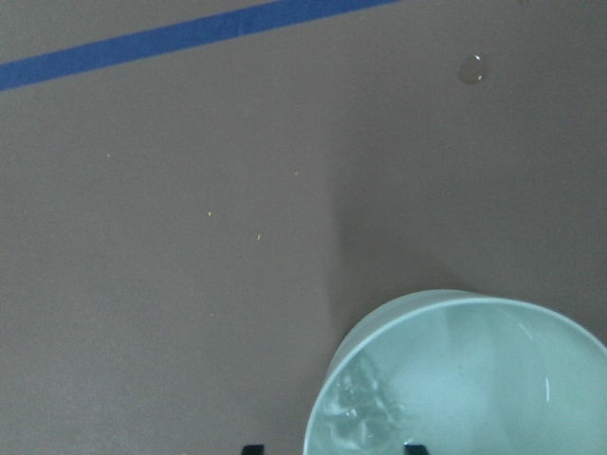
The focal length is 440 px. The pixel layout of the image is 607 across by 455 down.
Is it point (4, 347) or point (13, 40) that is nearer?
point (13, 40)

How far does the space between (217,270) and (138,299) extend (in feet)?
0.12

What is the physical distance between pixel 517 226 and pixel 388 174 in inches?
2.41

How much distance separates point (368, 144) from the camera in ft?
0.61

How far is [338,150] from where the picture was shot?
0.18 metres

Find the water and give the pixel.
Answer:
(365, 409)

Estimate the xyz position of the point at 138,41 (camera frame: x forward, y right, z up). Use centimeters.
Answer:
(17.7, -6.6, 7.6)

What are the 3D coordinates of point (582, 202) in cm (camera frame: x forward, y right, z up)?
(19.0, 12.1, 1.2)

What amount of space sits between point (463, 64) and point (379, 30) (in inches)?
1.46

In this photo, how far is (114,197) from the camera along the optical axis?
7.39 inches

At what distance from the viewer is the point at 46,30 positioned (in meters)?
0.17

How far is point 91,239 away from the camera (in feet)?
0.63

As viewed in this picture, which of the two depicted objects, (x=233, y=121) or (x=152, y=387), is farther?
(x=152, y=387)

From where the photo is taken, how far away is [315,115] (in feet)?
0.60

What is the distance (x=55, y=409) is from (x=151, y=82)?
0.512ft

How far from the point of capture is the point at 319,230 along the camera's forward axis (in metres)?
0.19

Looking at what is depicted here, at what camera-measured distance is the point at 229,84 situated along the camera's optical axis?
18.0 cm
